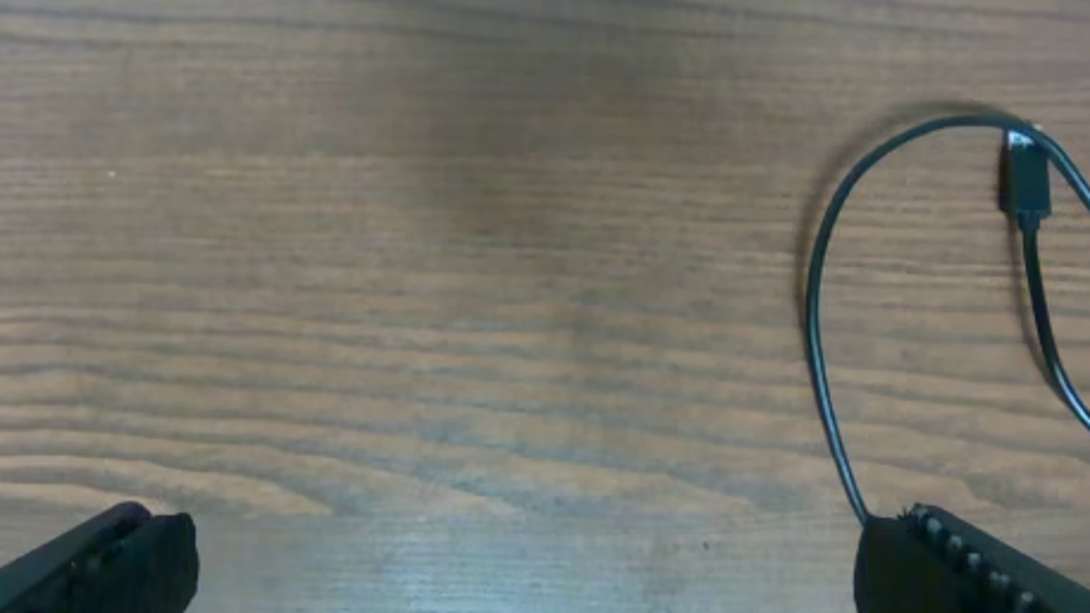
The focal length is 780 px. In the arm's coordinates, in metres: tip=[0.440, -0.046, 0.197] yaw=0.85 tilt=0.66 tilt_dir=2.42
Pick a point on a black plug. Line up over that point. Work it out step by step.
Black plug: pixel (1026, 161)
Where the gripper would land: (527, 475)
Gap right in the picture: about 0.201 m
Gap up in the picture: about 0.124 m
Picture right, in the arm's axes = (cos(yaw), sin(yaw)) = (cos(0.85), sin(0.85)) = (0.660, 0.751)
Picture up, in the arm's axes = (-sin(yaw), cos(yaw)) = (-0.751, 0.660)
Move = gap right * picture right + gap up * picture up = 0.201 * (0.660, 0.751) + 0.124 * (-0.751, 0.660) = (0.040, 0.233) m
Goal = tip + move = (0.440, -0.046) + (0.040, 0.233) = (0.480, 0.187) m
Length of the move = sqrt(0.040^2 + 0.233^2) = 0.236 m
Lined up before the move (within 0.02 m)? 0.236 >= 0.02, so no
